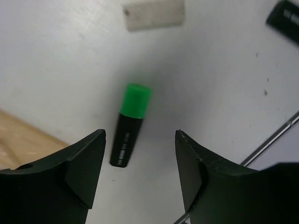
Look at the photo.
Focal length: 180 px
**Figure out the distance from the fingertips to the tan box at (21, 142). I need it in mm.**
150mm

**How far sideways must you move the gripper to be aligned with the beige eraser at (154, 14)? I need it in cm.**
right: 1.2cm

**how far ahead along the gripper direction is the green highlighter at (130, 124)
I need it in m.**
0.032m

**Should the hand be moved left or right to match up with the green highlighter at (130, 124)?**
left

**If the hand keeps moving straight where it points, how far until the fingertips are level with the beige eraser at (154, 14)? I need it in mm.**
82mm

